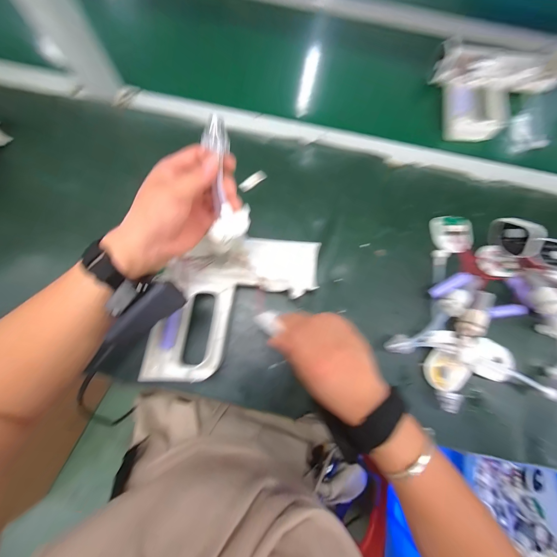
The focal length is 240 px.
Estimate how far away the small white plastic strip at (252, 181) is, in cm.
38.1
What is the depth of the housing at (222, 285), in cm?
32.1
